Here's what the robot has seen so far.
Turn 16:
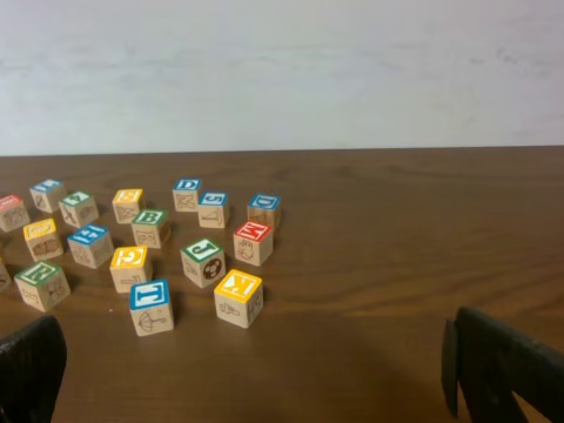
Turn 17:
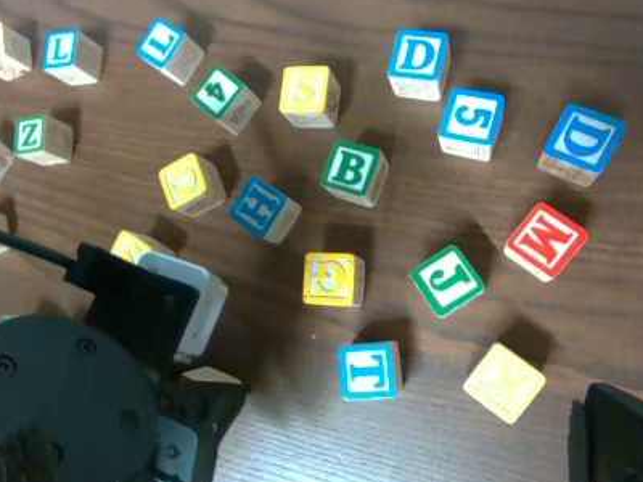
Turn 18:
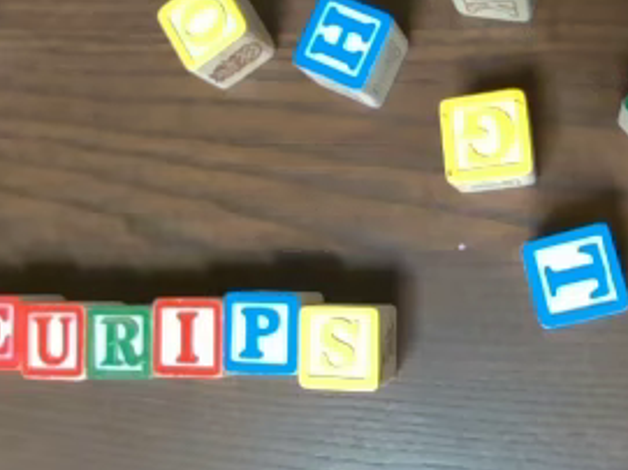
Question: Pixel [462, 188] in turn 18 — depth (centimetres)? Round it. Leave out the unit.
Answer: 28

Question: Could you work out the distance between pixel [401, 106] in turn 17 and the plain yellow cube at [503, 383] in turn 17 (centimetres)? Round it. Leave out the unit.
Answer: 18

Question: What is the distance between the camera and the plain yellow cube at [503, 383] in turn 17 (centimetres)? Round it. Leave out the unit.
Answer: 27

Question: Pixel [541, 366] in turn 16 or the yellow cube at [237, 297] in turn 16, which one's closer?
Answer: pixel [541, 366] in turn 16

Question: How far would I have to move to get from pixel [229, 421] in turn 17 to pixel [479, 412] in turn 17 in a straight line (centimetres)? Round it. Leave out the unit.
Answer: 15

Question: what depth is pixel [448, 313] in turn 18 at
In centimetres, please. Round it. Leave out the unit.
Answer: 29

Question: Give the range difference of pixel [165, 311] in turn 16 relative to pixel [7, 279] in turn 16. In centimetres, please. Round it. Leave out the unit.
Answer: -5

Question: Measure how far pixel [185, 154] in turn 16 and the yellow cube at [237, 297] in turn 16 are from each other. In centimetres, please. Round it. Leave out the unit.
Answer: 37

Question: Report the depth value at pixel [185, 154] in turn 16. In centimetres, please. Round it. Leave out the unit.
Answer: 61

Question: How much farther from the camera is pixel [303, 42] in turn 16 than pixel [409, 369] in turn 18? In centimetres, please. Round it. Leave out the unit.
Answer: 24

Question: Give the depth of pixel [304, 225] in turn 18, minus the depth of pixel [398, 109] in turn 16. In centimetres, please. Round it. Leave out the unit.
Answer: -28

